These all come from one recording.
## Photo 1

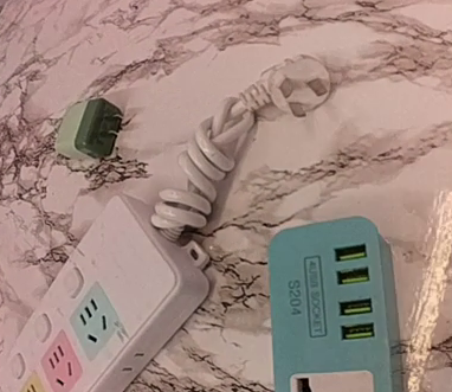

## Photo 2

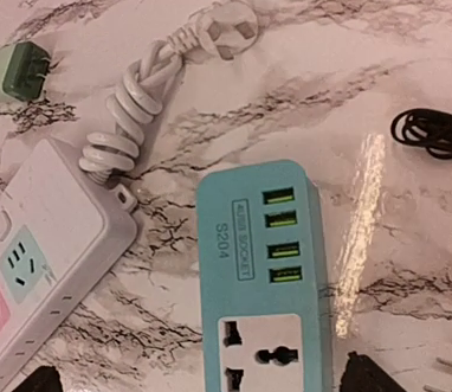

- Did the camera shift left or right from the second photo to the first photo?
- left
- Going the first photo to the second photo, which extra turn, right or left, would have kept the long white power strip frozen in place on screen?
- left
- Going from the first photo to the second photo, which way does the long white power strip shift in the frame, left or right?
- left
